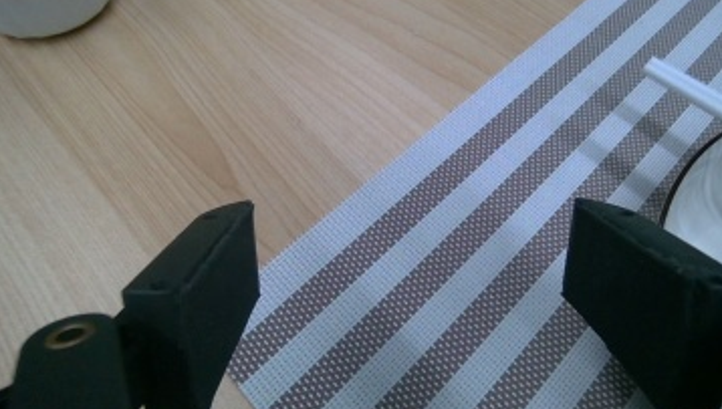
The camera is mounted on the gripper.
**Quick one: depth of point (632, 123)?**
Point (632, 123) sits about 18.8 centimetres away.

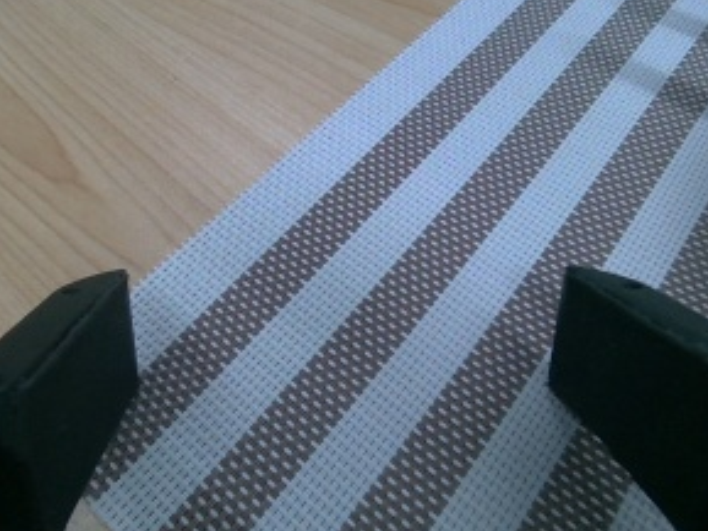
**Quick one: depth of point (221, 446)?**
Point (221, 446) sits about 9.3 centimetres away.

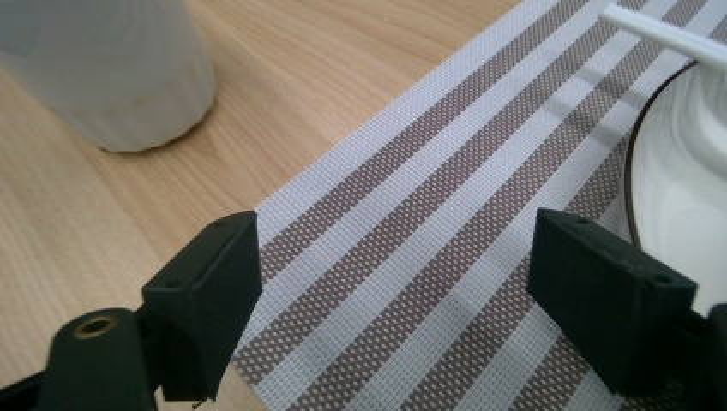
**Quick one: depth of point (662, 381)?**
Point (662, 381) sits about 6.7 centimetres away.

